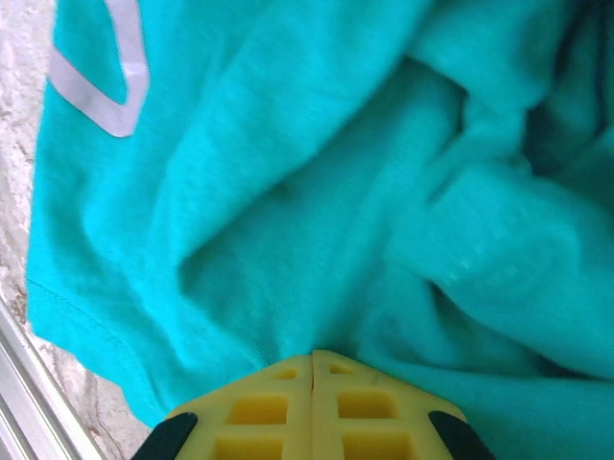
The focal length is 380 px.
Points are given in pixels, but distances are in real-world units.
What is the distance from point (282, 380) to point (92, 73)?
141 millimetres

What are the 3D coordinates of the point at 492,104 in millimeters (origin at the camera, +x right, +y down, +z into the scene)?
(36, -24, 72)

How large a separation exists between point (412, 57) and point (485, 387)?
0.069 meters

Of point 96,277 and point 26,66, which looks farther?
point 26,66

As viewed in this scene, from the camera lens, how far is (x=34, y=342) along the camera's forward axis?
0.603ft

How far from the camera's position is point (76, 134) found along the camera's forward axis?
5.86 inches

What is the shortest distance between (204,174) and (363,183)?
38mm

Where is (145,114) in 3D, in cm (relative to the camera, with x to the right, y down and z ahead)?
(-5.4, -3.8, 12.3)

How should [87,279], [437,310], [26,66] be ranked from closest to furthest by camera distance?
[437,310], [87,279], [26,66]

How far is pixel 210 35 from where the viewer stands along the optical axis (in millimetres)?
108

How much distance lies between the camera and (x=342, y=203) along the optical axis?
88 mm

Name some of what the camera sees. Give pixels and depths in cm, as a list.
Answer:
- white printed stroke (90, 90): 14.7 cm
- fabric (316, 193): 9.1 cm

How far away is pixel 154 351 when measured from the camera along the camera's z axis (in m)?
0.130

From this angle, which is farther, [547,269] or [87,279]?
[87,279]

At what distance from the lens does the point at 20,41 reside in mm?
179

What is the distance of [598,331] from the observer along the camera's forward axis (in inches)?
2.53

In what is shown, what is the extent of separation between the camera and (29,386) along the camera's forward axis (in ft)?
0.614

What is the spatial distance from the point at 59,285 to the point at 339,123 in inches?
5.20
